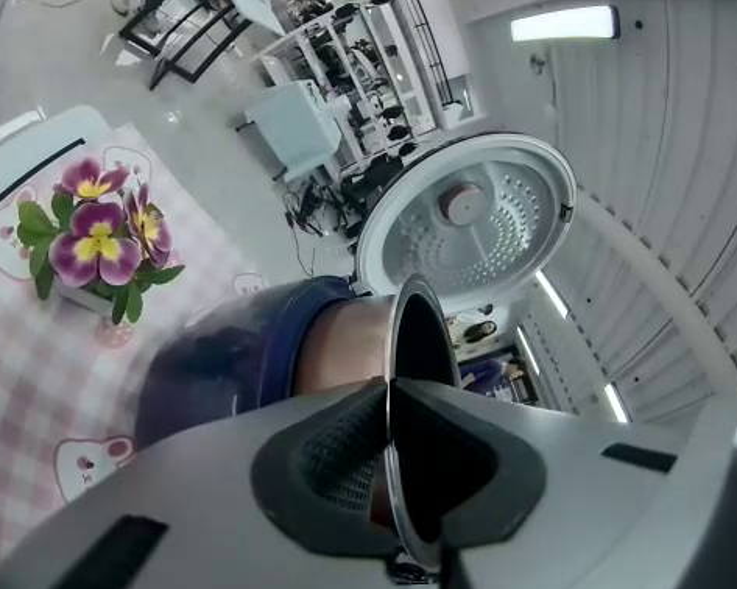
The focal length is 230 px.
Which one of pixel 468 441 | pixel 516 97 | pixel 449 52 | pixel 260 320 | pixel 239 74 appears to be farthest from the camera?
pixel 449 52

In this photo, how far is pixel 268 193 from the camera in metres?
1.800

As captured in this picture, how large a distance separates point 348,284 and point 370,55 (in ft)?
11.169

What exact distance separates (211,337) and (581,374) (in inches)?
182.21

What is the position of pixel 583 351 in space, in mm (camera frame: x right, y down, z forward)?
(3132, 941, 2705)

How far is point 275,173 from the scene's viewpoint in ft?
6.367

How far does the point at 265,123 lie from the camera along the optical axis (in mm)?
1485

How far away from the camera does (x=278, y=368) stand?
0.129 metres

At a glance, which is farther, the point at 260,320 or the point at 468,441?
the point at 260,320

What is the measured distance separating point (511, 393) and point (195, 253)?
5.628 meters

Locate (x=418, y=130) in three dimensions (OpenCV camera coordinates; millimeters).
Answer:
(727, -2452, 2967)

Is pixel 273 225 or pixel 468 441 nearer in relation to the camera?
pixel 468 441

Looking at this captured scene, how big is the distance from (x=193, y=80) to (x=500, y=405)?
2.207 m

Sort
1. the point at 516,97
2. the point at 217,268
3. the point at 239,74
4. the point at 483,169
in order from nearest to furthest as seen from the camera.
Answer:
1. the point at 483,169
2. the point at 217,268
3. the point at 239,74
4. the point at 516,97

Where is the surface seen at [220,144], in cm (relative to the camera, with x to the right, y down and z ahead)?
(-108.5, -104.1, 134.4)

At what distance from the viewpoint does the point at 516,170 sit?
0.584 feet

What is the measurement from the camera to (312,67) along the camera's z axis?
6.644 feet

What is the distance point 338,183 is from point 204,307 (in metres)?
3.278

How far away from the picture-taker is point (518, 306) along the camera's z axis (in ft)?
13.278

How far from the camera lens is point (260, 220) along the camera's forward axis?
1.649 metres

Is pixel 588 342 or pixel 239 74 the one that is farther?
pixel 588 342

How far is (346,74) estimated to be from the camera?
2.294m

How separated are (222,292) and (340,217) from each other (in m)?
3.013
